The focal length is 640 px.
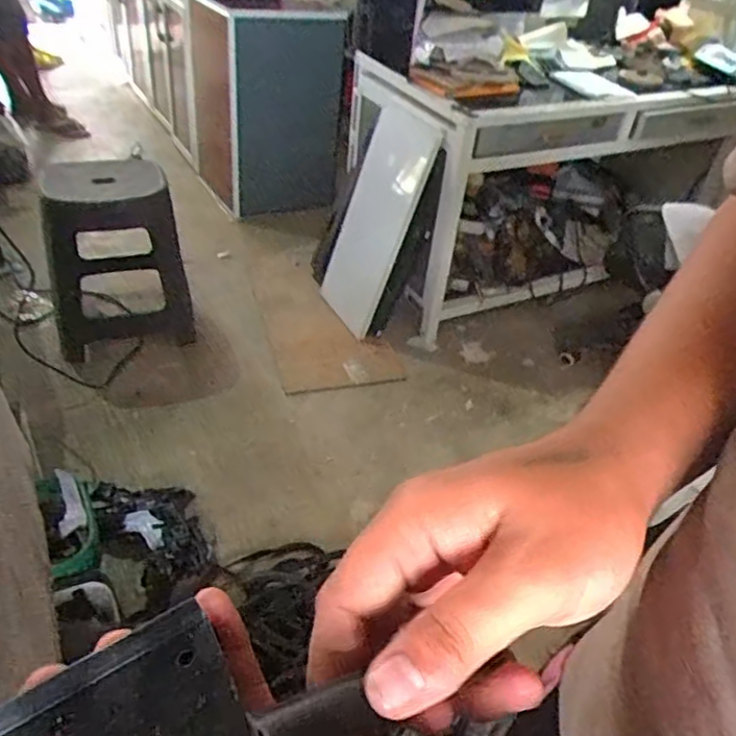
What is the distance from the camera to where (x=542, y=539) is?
200mm

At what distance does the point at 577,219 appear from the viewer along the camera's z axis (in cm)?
225.6

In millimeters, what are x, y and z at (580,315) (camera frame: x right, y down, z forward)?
(709, -176, 2141)

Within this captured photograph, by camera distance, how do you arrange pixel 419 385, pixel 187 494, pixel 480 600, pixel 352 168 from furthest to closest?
pixel 352 168
pixel 419 385
pixel 187 494
pixel 480 600

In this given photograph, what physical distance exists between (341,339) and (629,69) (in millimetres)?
1329

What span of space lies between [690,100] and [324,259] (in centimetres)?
123.5

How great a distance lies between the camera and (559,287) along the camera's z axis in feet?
7.073

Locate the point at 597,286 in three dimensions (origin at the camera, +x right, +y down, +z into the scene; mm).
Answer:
(790, -281, 2200)

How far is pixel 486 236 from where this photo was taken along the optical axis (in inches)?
82.05

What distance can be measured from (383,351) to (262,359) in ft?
1.200

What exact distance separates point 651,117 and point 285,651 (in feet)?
5.646

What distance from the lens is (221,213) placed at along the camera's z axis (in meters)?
2.335

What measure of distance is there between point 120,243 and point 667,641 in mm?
1866

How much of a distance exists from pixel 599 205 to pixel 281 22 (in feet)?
4.194

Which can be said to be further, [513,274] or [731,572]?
[513,274]

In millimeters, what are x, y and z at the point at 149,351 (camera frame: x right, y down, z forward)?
(-600, -44, 1759)

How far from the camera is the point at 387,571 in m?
0.216

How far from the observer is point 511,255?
2121mm

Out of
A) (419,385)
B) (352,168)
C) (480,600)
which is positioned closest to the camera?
(480,600)

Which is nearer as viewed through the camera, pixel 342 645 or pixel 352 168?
pixel 342 645

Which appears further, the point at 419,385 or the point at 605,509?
the point at 419,385

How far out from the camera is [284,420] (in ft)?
5.528

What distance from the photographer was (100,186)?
5.239 ft
